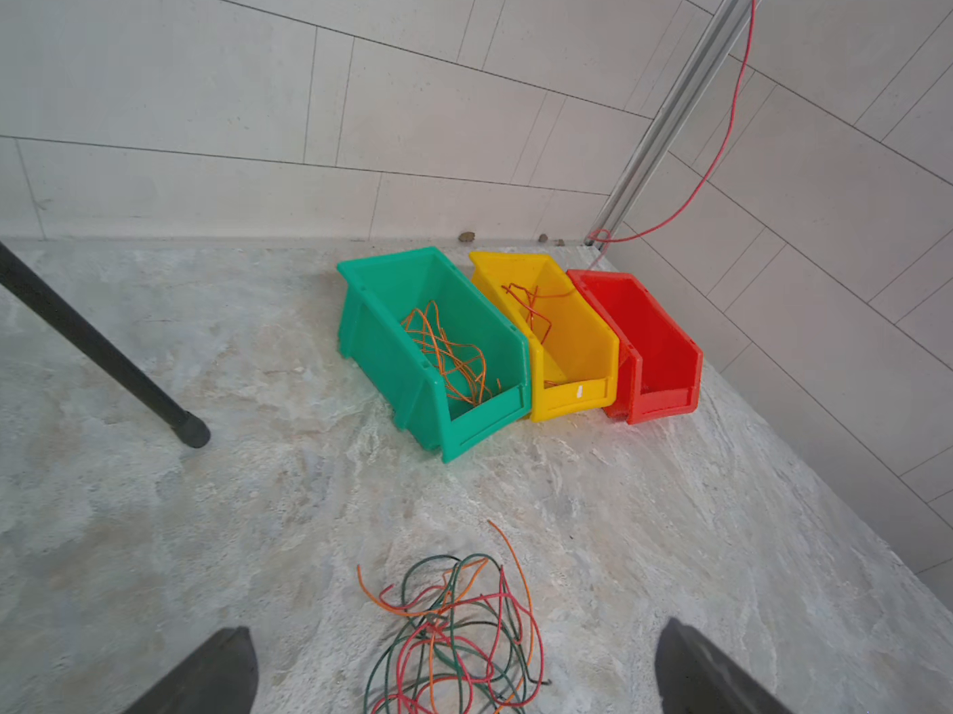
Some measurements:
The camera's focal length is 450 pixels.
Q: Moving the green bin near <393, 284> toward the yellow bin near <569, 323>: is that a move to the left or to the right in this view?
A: right
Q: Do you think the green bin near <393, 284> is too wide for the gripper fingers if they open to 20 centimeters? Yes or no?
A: no
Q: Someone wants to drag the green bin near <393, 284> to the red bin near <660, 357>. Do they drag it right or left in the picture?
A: right
